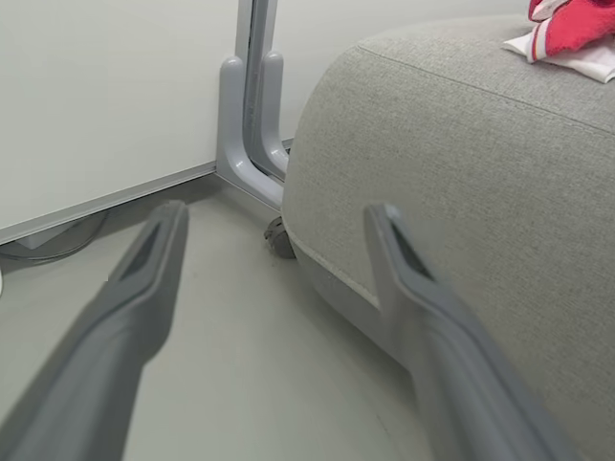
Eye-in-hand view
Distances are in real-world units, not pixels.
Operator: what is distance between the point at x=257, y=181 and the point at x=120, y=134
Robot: About 213 mm.
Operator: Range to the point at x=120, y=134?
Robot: About 568 mm.
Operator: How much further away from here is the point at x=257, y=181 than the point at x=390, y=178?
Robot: About 309 mm.
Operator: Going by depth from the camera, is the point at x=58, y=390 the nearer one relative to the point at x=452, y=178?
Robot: Yes.
